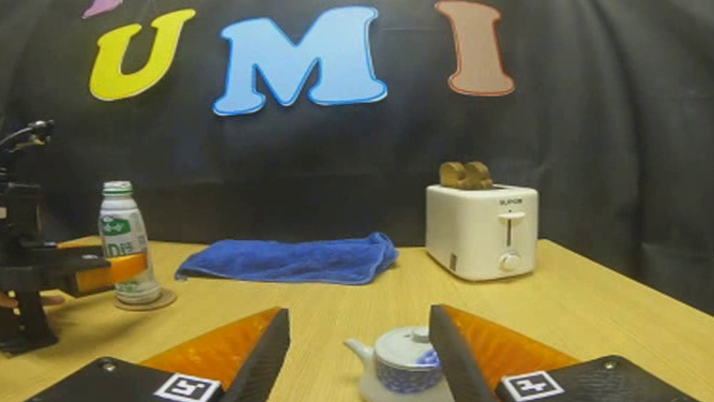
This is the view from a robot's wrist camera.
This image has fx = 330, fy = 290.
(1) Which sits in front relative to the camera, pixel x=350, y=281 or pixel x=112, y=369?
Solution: pixel x=112, y=369
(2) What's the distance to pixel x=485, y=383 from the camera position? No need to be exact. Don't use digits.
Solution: three inches
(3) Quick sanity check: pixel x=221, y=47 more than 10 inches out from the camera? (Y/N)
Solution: Y
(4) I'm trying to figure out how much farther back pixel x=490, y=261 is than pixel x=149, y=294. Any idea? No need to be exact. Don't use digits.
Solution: four inches
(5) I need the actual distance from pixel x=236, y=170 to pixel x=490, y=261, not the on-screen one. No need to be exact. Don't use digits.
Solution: twenty-two inches
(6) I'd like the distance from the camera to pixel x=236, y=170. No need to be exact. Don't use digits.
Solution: twenty-seven inches
